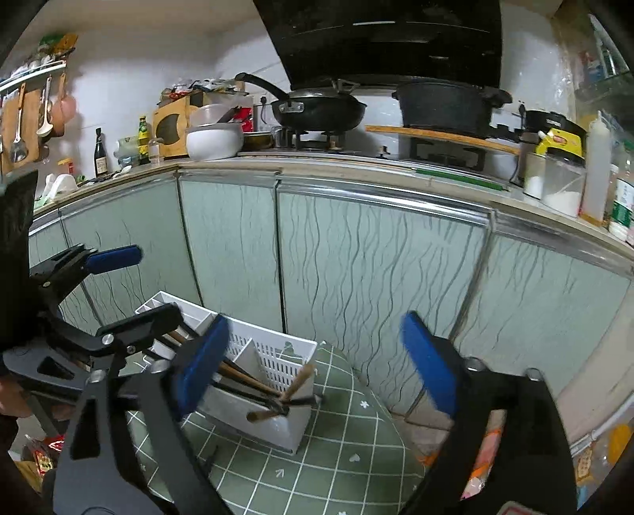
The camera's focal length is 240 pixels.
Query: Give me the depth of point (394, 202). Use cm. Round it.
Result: 42
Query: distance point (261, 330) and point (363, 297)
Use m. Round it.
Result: 0.32
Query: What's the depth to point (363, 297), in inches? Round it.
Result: 21
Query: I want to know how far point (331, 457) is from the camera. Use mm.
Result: 258
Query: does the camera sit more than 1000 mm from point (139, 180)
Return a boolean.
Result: false
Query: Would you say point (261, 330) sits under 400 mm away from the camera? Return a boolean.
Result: true
